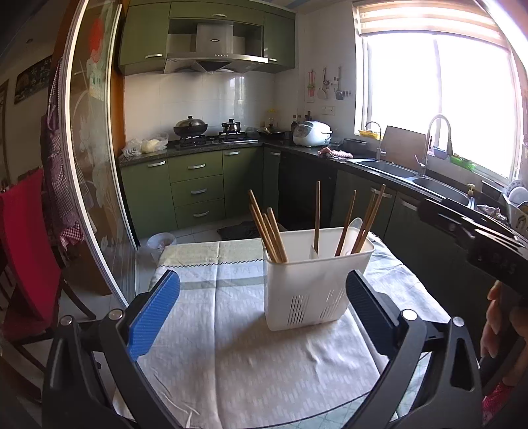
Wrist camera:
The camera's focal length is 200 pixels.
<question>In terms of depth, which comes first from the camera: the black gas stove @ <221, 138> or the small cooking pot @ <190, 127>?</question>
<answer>The small cooking pot.</answer>
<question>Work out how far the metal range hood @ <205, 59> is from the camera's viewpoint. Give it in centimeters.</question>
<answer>About 132.5 centimeters.</answer>
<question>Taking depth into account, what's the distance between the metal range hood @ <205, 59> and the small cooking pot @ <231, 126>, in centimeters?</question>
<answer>About 73.0 centimeters.</answer>
